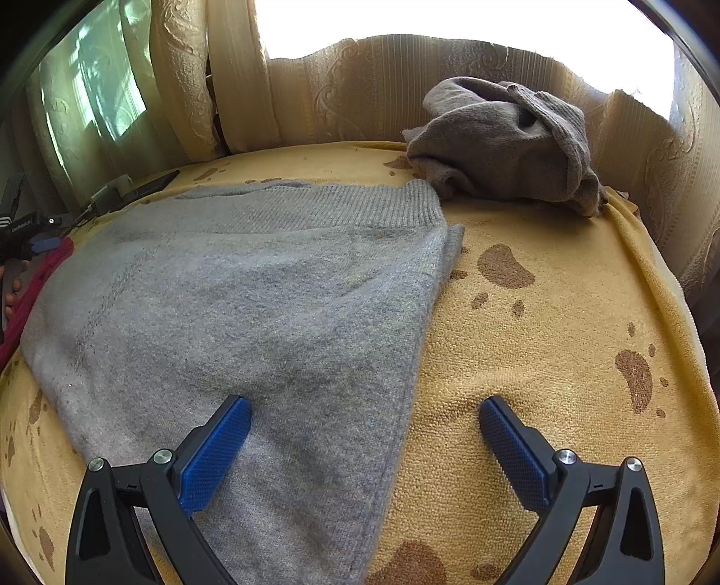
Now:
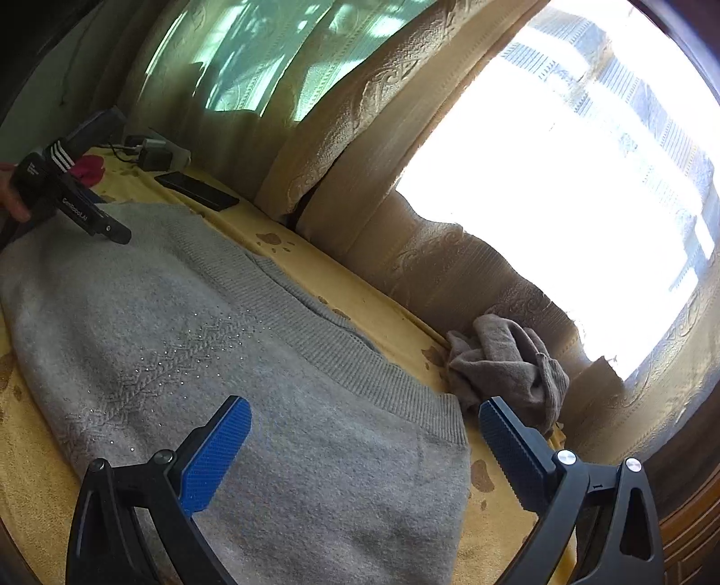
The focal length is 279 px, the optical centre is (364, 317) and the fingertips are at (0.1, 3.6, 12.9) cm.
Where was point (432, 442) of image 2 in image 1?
[380, 237]
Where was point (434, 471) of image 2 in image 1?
[375, 269]
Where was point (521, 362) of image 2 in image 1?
[485, 102]
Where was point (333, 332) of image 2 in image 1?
[251, 197]
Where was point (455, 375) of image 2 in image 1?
[417, 161]
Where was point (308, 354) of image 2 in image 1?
[220, 227]
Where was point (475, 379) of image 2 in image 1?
[435, 148]
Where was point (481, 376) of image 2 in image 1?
[438, 140]
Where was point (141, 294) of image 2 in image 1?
[94, 281]
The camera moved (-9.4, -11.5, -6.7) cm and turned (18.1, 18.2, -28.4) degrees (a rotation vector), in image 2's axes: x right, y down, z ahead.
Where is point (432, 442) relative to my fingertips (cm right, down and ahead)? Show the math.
In image 1: (380, 237)
Lens distortion: small
Without the rotation = (380, 237) rotated by (-18.1, -18.2, 28.4) degrees = (308, 319)
Disparity in x = 308 - 432 = -124 px
Pixels from centre = 308 - 364 = -56 px
Depth = (focal length * move right - pixels from centre * move ahead) / disparity = (279 * (-9.4) - (-56) * (-6.7)) / (-124) = (-2622.6 - 375.2) / (-124) = -2997.8 / (-124) = 24.2 cm
Right of the camera ~ 6.5 cm
Down from the camera ~ 11.9 cm
From the fingertips = (right, down, depth) - fingertips = (6.5, 11.9, 24.2) - (0.1, 3.6, 12.9) = (6.4, 8.3, 11.3) cm
Is that point where the fingertips would close? no
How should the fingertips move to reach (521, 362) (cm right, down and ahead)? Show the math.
In image 1: (485, 102)
Lens distortion: too large to triangulate
Estimated depth ~ 29.2 cm
Right of the camera ~ 18.8 cm
Down from the camera ~ 5.4 cm
From the fingertips = (right, down, depth) - fingertips = (18.8, 5.4, 29.2) - (0.1, 3.6, 12.9) = (18.7, 1.8, 16.3) cm
Is that point where the fingertips would close? no
